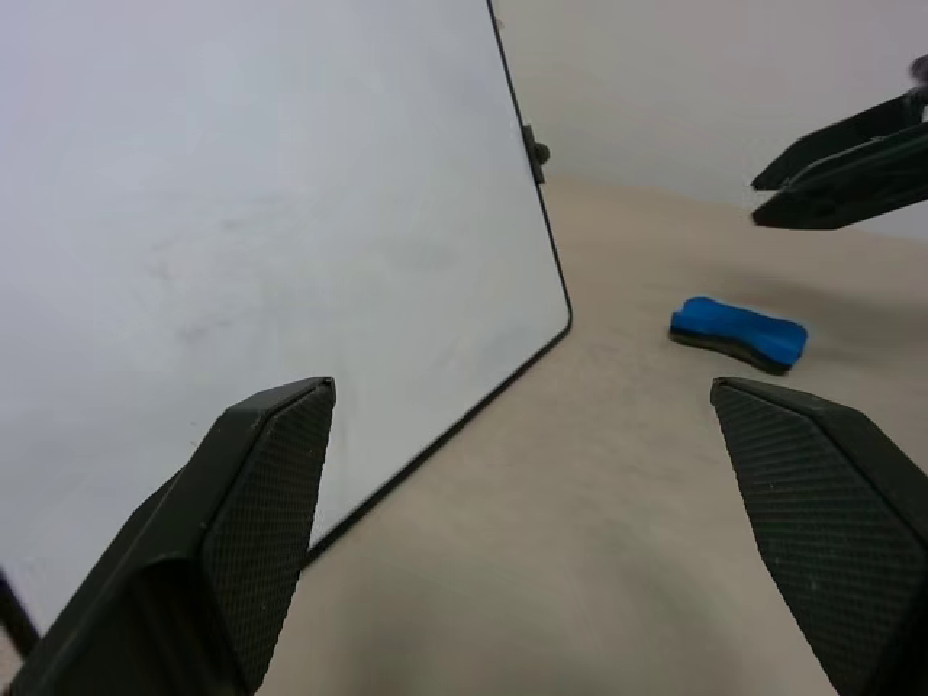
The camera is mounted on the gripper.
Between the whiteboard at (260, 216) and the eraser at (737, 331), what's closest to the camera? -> whiteboard
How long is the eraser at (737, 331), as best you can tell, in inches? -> 2.8
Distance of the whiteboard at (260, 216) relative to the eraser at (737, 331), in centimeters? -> 25.8
